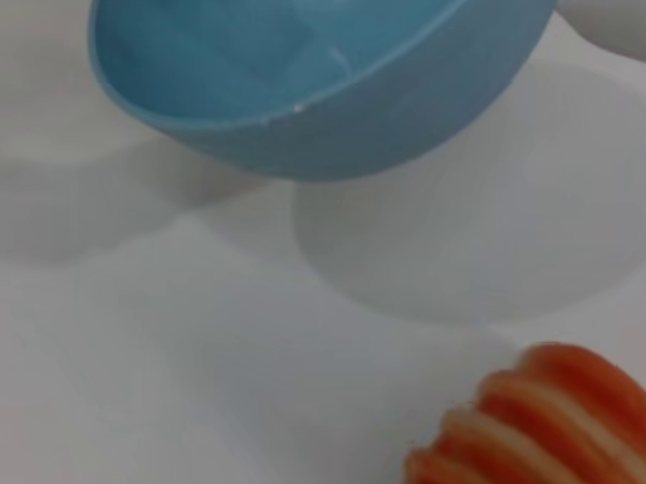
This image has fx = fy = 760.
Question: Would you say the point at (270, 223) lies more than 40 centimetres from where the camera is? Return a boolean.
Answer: false

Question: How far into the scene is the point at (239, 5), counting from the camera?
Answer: ~25.3 centimetres

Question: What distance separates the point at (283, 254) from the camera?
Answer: ~30.1 centimetres

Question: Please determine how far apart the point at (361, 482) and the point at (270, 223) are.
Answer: ~11.9 centimetres

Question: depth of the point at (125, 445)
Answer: ~25.5 centimetres

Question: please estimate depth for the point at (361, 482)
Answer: ~23.3 centimetres

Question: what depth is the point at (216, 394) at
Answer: ~26.2 centimetres

